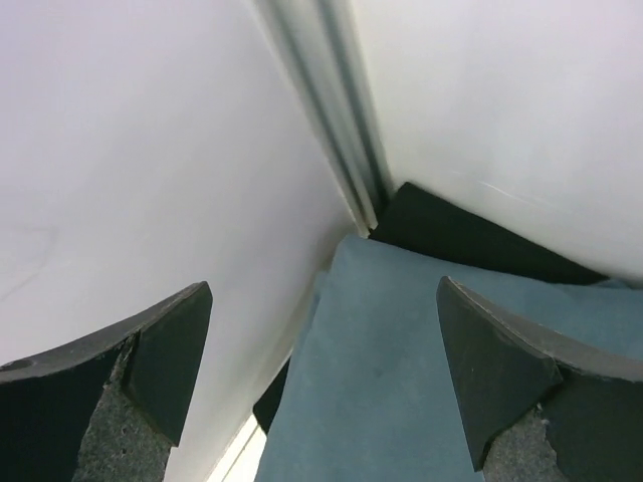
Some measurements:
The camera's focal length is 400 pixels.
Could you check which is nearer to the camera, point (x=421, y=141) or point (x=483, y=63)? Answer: point (x=483, y=63)
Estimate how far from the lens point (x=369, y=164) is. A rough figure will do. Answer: 29 cm
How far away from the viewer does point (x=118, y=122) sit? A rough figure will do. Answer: 15 cm
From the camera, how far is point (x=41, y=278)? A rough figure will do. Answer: 16 cm
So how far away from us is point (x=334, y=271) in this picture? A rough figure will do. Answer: 31 cm
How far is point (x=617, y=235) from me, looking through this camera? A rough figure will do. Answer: 21 cm
